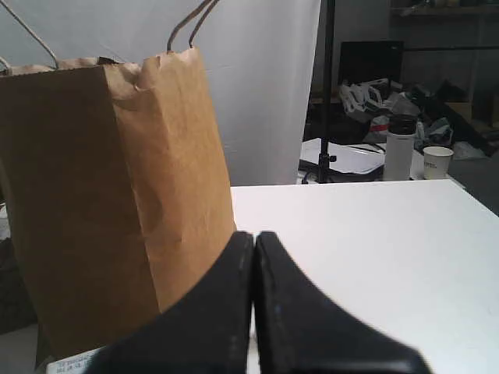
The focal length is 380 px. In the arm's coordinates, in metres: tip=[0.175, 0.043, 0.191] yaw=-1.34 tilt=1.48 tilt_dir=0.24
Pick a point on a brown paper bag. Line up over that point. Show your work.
Brown paper bag: pixel (118, 195)
Where the gripper would land: below the image
Error right in the image ~ -0.089 m
Error up in the image ~ 0.131 m
Image right, in the arm's axes = (cos(yaw), sin(yaw)) = (cos(-1.34), sin(-1.34)) = (0.229, -0.973)
Image up, in the arm's axes = (-sin(yaw), cos(yaw)) = (0.973, 0.229)
Move = error right * image right + error up * image up = -0.089 * (0.229, -0.973) + 0.131 * (0.973, 0.229) = (0.107, 0.117) m
New position = tip + move = (0.175, 0.043) + (0.107, 0.117) = (0.282, 0.160) m
Length of the move = sqrt(0.107**2 + 0.117**2) = 0.159 m
Lined up to begin with (within 0.02 m)? 0.159 >= 0.02, so no
